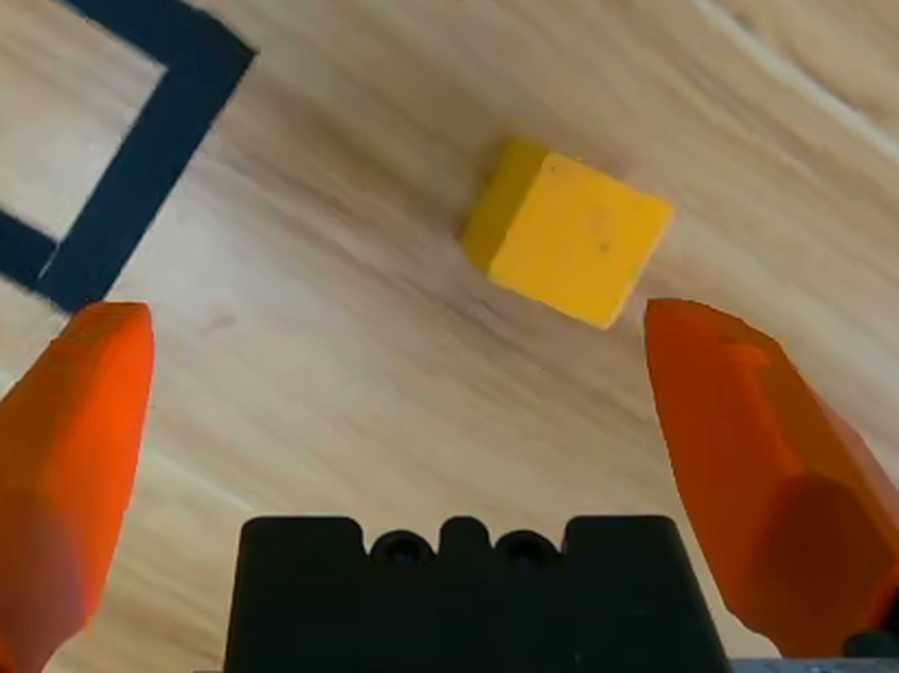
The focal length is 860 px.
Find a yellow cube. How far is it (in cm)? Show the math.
Position in the image: (569, 229)
Endpoints: (479, 196), (641, 270)
Size in pixels = sqrt((641 - 479)**2 + (270 - 196)**2) = 178 px
Physical size ~ 5.3 cm
Depth = focal length * physical size / size in pixels = 860 * 5.3 / 178 = 25.6 cm
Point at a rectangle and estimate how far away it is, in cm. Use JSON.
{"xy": [14, 101], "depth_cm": 25.1}
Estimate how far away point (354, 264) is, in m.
0.273
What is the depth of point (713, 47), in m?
0.262
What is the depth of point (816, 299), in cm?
28.9
